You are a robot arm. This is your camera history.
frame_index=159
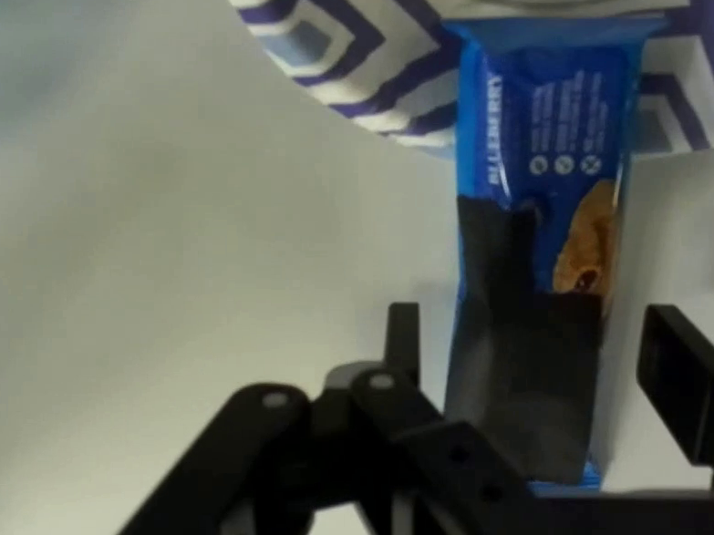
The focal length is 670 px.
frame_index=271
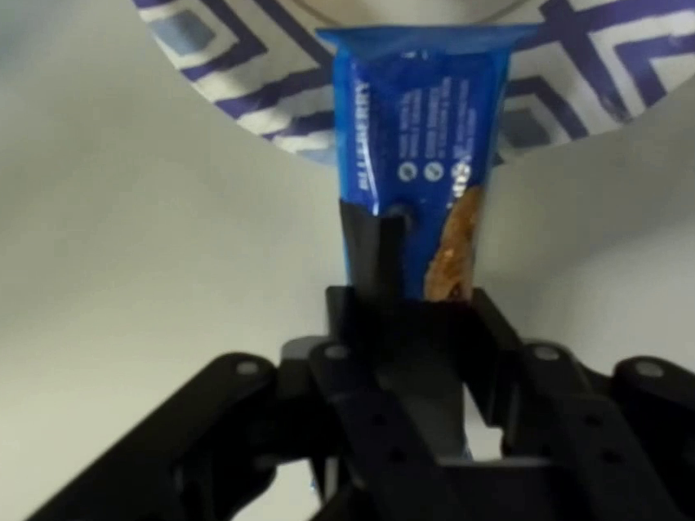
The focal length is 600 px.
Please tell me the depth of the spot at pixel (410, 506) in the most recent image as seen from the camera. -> The distance between the lens and the spot at pixel (410, 506) in the most recent image is 7.6 cm.
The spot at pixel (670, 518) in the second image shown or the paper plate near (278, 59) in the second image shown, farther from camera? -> As for the spot at pixel (670, 518) in the second image shown and the paper plate near (278, 59) in the second image shown, the farther away is the paper plate near (278, 59) in the second image shown.
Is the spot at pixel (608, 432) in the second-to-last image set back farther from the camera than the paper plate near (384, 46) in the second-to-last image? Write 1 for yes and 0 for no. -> 1
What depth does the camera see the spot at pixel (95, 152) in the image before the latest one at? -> The spot at pixel (95, 152) in the image before the latest one lies at roughly 17.5 cm from the camera.
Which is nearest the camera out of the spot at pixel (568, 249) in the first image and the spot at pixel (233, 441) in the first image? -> Between the spot at pixel (568, 249) in the first image and the spot at pixel (233, 441) in the first image, the one that comes first in depth is the spot at pixel (233, 441) in the first image.
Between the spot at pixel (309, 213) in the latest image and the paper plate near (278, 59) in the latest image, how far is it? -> The actual distance between the paper plate near (278, 59) in the latest image and the spot at pixel (309, 213) in the latest image is close to 4.9 cm.
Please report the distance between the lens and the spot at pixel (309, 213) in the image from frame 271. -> The image puts the spot at pixel (309, 213) in the image from frame 271 at a depth of 18.1 cm.
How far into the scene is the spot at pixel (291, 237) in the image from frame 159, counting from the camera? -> By my estimate, the spot at pixel (291, 237) in the image from frame 159 is 17.8 cm from the camera.
